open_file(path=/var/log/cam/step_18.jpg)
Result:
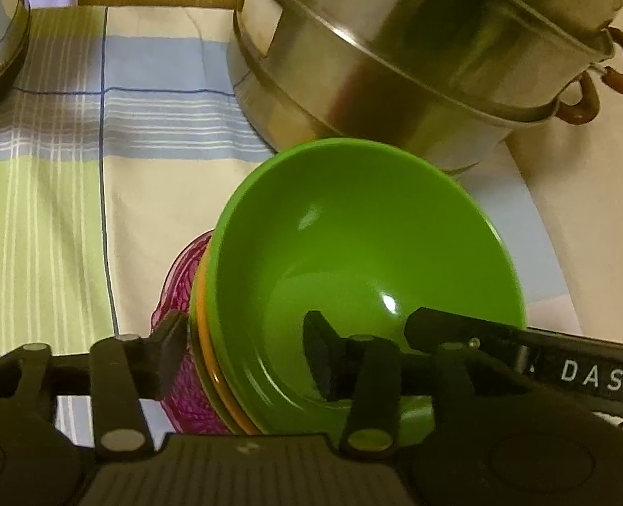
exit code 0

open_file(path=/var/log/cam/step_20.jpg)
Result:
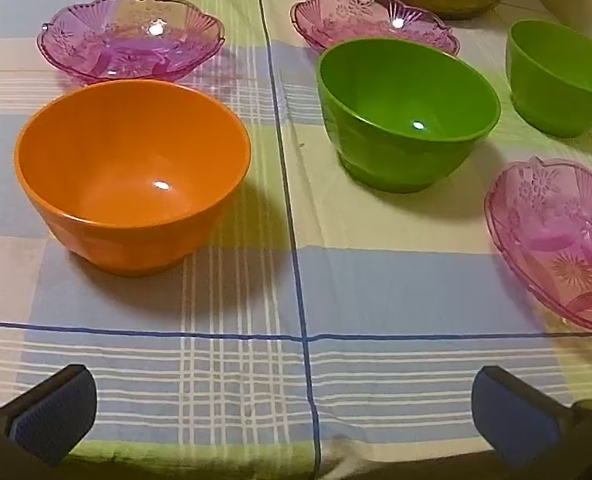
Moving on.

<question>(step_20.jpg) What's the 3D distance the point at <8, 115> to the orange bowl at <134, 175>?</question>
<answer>It's about 164mm.</answer>
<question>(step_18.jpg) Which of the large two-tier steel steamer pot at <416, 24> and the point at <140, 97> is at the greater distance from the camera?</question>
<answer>The point at <140, 97> is the farther one.</answer>
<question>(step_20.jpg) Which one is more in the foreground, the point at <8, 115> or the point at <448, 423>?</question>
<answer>The point at <448, 423>, by the look of it.</answer>
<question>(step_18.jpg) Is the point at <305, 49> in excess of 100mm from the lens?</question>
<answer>Yes</answer>
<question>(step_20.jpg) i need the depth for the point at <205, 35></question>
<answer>543mm or so.</answer>
